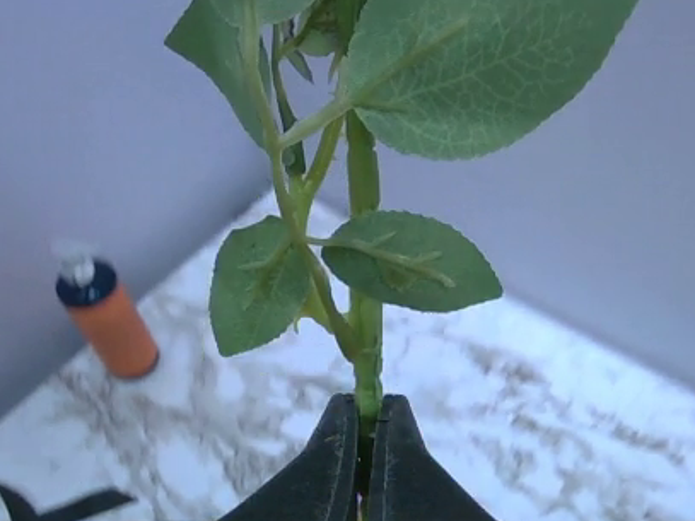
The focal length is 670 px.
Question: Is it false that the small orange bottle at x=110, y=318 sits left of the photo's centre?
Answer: no

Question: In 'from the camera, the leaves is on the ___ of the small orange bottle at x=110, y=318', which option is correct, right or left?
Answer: right

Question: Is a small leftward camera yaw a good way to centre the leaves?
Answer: no

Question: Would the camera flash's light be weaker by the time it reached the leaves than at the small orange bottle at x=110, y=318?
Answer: no

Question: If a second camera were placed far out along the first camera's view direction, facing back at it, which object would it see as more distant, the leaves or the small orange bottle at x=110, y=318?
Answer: the leaves

